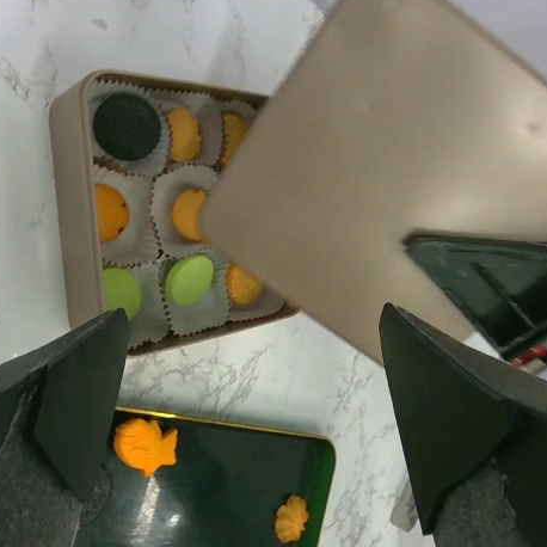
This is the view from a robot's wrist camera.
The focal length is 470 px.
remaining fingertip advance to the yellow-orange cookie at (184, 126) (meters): 0.231
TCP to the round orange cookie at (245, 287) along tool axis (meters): 0.165
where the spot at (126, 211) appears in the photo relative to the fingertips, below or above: above
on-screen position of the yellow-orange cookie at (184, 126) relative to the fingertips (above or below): above
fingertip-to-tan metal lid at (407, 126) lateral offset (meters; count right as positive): 0.082
